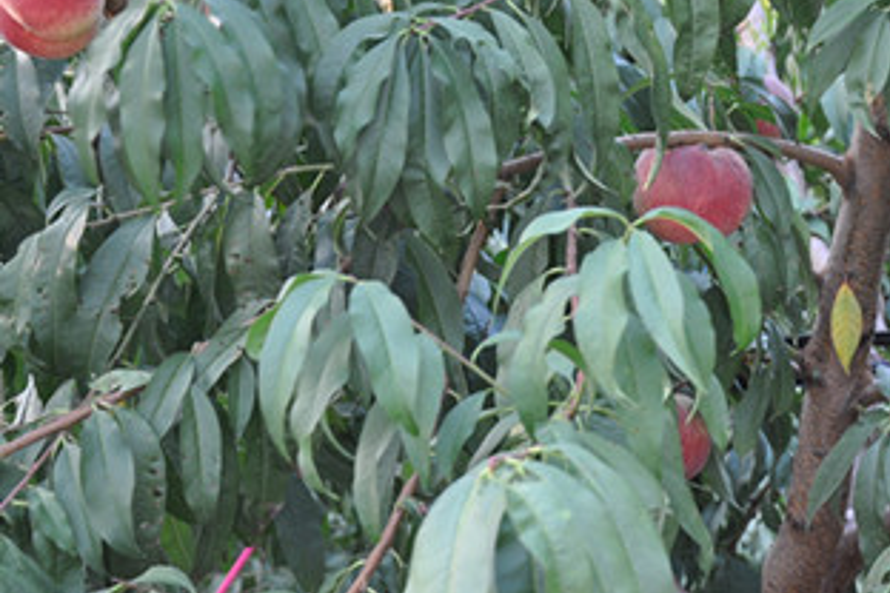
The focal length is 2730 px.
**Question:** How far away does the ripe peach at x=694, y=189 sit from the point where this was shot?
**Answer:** Roughly 194 cm

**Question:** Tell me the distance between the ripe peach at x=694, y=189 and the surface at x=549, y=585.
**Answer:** Roughly 66 cm

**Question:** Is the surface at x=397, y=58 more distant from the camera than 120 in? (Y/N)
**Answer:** N

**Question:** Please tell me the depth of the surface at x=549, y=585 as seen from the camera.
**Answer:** Roughly 131 cm

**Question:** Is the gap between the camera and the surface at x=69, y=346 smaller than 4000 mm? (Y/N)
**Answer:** Y

